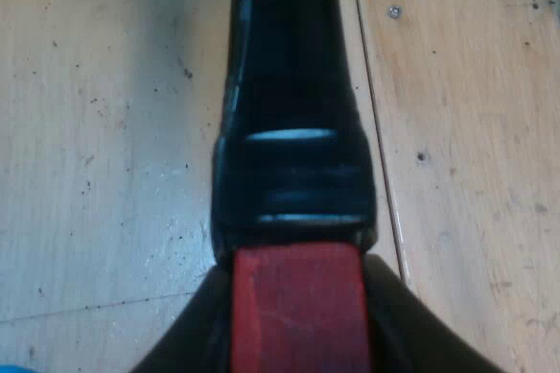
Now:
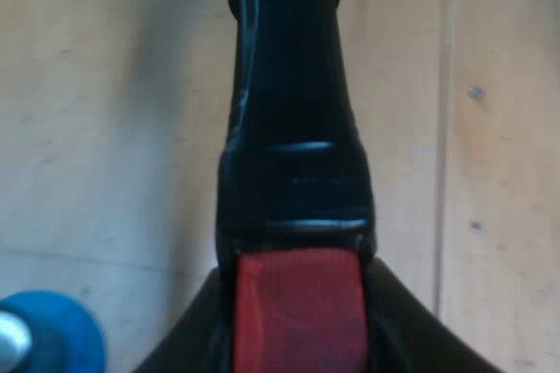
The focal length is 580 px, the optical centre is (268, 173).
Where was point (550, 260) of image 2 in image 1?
[507, 169]
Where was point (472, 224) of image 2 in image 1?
[417, 156]
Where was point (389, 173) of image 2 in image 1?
hidden
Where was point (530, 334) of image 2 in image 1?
[501, 253]
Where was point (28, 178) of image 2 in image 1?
out of view
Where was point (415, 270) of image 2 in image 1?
hidden
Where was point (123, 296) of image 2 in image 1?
[72, 343]
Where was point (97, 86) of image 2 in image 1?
out of view
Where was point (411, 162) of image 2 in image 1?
hidden
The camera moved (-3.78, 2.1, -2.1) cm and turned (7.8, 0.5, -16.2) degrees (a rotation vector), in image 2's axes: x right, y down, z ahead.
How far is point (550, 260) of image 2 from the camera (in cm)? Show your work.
Same point in image 1: (507, 169)
Lens distortion: small
With the camera's turn undone = (507, 169) rotated by (-7.8, -0.5, 16.2) degrees = (485, 315)
Shift in x = 485 − 550 = -65 px
Pixels from centre = 485 − 268 = 217 px
Depth = (focal length × move right − pixels from centre × move ahead) / shift = (580 × (-3.78) − 217 × (-2.1)) / (-65) = (-2192.4 − (-455.7)) / (-65) = -1736.7 / (-65) = 26.7 cm
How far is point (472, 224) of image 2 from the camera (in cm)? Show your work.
Same point in image 1: (417, 156)
Lens distortion: small
With the camera's turn undone = (417, 156) rotated by (-7.8, -0.5, 16.2) degrees = (401, 276)
Shift in x = 401 − 472 = -71 px
Pixels from centre = 401 − 268 = 133 px
Depth = (focal length × move right − pixels from centre × move ahead) / shift = (580 × (-3.78) − 133 × (-2.1)) / (-71) = (-2192.4 − (-279.3)) / (-71) = -1913.1 / (-71) = 26.9 cm
